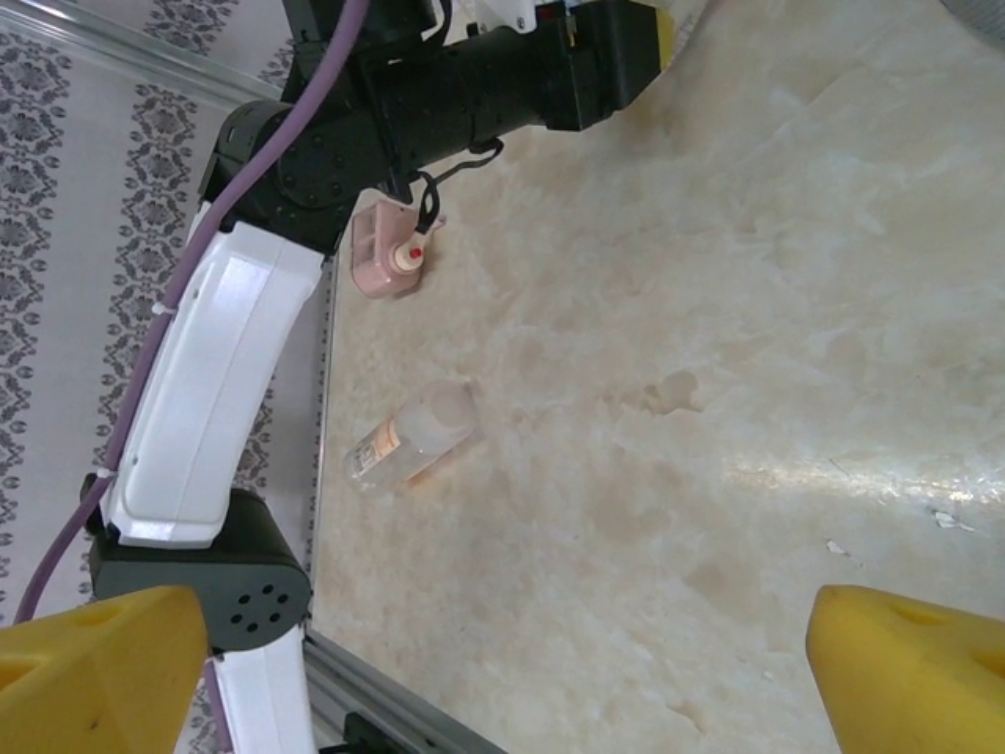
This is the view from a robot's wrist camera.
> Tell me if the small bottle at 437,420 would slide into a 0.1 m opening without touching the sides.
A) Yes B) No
A)
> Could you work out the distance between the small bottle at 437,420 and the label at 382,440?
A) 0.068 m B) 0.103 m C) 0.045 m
A)
